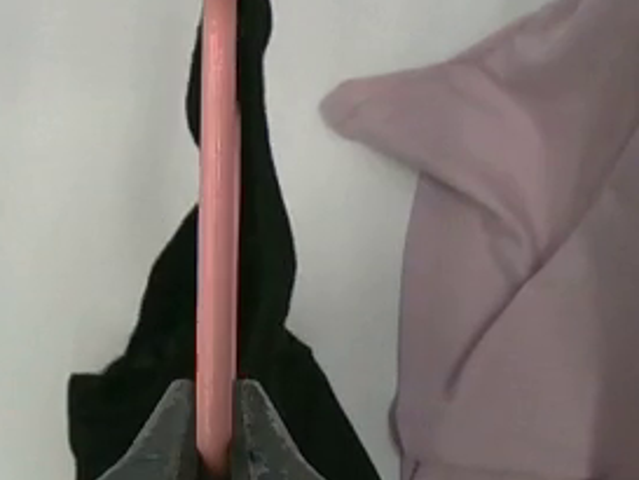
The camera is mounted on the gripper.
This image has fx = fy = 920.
The point at x=66, y=29 has a depth from the camera of 626 mm.
The point at x=595, y=251 has a depth from the camera of 515 mm.
The point at x=530, y=432 has a depth from the camera of 516 mm.
Looking at the point at x=277, y=111 and the point at x=600, y=22, the one further back is the point at x=277, y=111.
Measured from the camera, the point at x=305, y=265 is 564 mm away.
